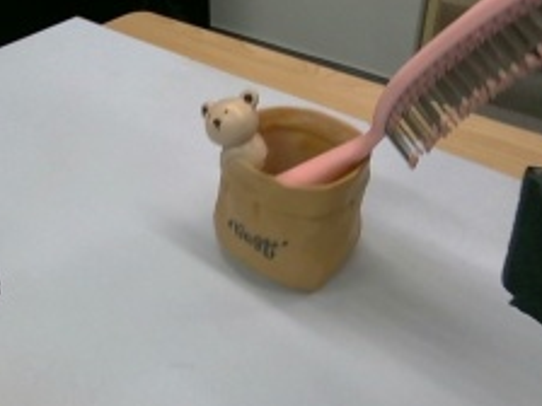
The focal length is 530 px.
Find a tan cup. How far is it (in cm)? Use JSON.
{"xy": [289, 230], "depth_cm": 26.3}
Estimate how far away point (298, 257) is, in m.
0.272
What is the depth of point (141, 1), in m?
1.680
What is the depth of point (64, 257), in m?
0.327
